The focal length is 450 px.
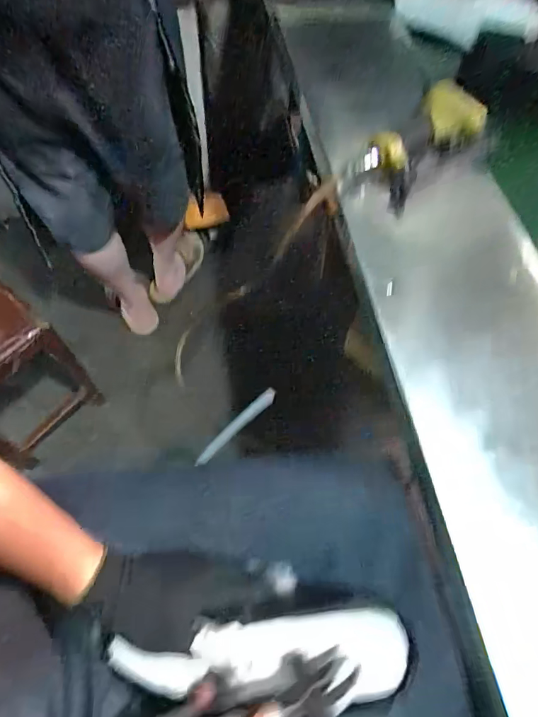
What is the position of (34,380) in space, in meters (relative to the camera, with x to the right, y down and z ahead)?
(-0.541, 0.051, 1.044)

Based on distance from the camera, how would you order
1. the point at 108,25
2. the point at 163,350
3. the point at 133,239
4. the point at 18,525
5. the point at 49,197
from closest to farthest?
the point at 18,525 → the point at 108,25 → the point at 49,197 → the point at 133,239 → the point at 163,350

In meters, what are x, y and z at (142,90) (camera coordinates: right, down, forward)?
(-0.229, -0.486, 0.822)

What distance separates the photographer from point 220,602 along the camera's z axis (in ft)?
1.281

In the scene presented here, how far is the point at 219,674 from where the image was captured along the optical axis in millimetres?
356

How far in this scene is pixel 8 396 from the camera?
41.02 inches

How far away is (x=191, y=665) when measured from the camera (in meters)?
0.376

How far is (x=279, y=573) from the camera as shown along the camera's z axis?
0.406 meters

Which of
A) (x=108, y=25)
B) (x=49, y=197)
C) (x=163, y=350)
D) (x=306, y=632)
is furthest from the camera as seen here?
(x=163, y=350)

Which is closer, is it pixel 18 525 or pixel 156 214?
pixel 18 525

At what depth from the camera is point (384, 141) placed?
2.023ft

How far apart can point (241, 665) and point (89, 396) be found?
0.876 metres

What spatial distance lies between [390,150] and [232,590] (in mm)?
553

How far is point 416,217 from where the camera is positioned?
2.101ft

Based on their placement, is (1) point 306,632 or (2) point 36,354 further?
(2) point 36,354

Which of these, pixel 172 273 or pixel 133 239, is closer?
pixel 133 239

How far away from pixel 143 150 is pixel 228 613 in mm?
886

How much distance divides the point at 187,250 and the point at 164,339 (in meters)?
0.312

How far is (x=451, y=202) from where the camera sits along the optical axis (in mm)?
615

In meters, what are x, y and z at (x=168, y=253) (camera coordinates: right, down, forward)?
(-0.276, -0.287, 1.237)

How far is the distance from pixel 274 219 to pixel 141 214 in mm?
408

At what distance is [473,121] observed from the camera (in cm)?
67.6

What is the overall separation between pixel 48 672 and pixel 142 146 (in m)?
0.905
